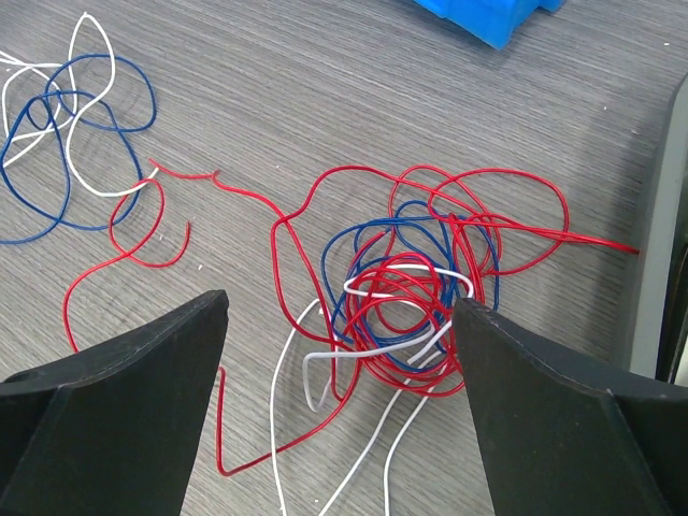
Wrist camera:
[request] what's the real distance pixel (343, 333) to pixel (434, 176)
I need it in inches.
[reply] approximately 4.3 inches
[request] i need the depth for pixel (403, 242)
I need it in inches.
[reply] approximately 9.4 inches
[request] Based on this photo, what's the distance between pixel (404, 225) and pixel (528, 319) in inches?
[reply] approximately 3.3 inches
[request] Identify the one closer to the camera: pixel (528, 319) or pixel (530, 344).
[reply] pixel (530, 344)
